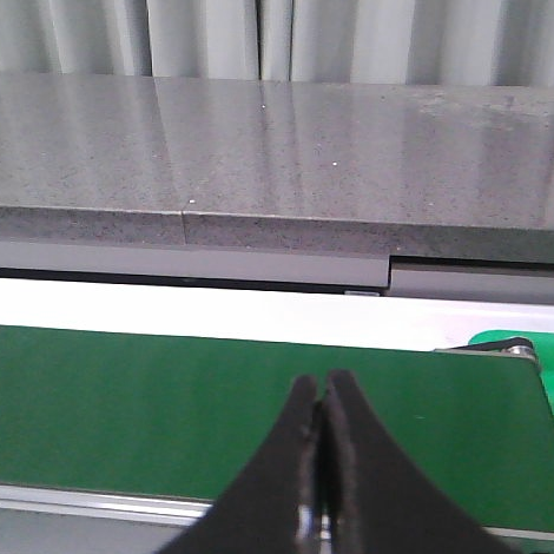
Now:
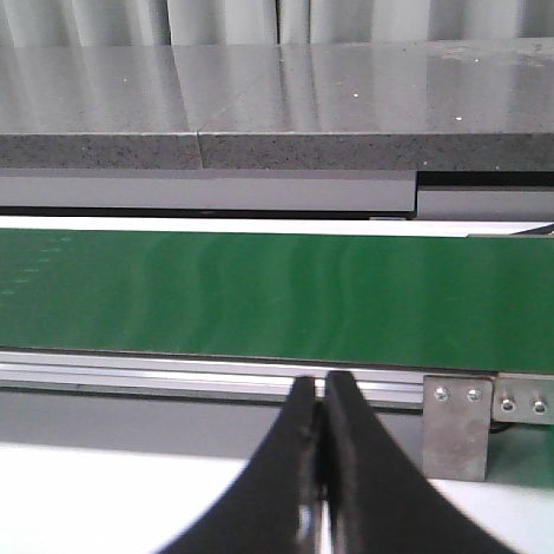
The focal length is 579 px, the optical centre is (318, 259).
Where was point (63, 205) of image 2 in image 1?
[46, 269]
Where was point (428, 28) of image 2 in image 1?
[407, 66]
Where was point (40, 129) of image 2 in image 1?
[26, 199]
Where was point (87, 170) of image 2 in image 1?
[72, 240]
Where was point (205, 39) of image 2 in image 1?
[187, 69]
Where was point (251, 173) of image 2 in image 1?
[232, 248]
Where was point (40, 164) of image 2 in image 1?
[25, 234]
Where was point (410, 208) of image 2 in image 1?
[384, 284]
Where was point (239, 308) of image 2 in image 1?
[222, 436]
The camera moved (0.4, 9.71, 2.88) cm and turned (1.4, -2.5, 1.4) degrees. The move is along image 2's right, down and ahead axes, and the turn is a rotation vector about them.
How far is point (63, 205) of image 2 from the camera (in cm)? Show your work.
In image 1: (46, 269)
Lens distortion: small
Without the rotation = (46, 269) rotated by (-1.4, 2.5, -1.4) degrees = (77, 289)
Parallax in y = 289 - 205 = 84 px
Pixels from centre = 289 - 259 = 30 px
Depth = (focal length × move down - pixels from centre × move ahead) / parallax = (579 × 9.71 - 30 × 2.88) / 84 = (5622.09 - 86.4) / 84 = 5535.69 / 84 = 65.9 cm
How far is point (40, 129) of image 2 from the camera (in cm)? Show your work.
In image 1: (26, 199)
Lens distortion: small
Without the rotation = (26, 199) rotated by (-1.4, 2.5, -1.4) degrees = (56, 221)
Parallax in y = 221 - 129 = 92 px
Pixels from centre = 221 - 259 = -38 px
Depth = (focal length × move down - pixels from centre × move ahead) / parallax = (579 × 9.71 - (-38) × 2.88) / 92 = (5622.09 - (-109.44)) / 92 = 5731.53 / 92 = 62.3 cm
